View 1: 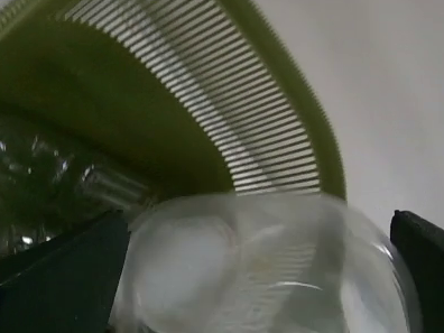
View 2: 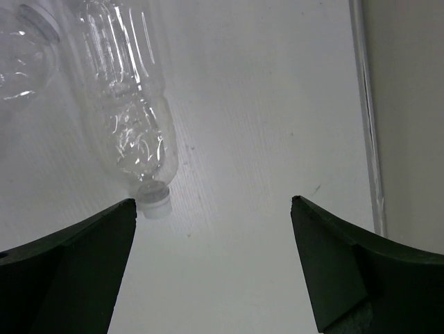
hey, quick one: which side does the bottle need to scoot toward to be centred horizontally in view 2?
right
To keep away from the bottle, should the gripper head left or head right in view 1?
right
